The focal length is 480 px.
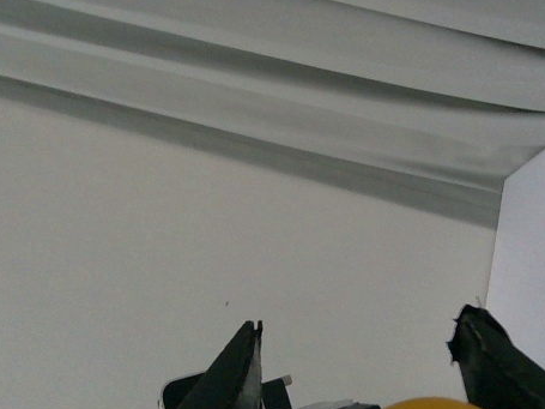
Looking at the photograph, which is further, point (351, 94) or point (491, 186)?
point (491, 186)

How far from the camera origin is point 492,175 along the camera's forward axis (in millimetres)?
799

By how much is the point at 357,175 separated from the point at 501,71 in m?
0.36

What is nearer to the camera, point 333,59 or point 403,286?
point 333,59

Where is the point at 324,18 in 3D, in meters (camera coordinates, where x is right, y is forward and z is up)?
(0.055, 0.506, 0.196)

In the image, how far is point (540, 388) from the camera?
0.232 ft

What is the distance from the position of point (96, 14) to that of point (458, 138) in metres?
0.52

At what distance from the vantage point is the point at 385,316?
79.9 centimetres

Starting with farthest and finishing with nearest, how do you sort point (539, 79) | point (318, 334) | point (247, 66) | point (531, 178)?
point (318, 334)
point (531, 178)
point (247, 66)
point (539, 79)

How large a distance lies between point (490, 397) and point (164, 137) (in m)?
0.86

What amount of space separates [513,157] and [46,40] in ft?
2.35

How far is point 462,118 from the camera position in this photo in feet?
2.10

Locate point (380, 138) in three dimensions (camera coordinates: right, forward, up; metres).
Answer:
(0.173, 0.758, 0.105)

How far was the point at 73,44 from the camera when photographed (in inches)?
27.14

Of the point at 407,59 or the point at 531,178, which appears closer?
the point at 407,59

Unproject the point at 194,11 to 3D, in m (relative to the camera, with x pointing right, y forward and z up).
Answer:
(-0.087, 0.545, 0.216)

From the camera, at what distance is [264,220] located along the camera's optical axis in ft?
2.79

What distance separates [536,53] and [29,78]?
78.4 cm

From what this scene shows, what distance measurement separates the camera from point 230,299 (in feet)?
2.71

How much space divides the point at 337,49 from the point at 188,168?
41.3 cm

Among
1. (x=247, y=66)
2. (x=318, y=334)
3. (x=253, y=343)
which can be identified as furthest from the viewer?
(x=318, y=334)

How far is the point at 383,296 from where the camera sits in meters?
0.81

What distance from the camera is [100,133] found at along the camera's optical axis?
2.953 feet
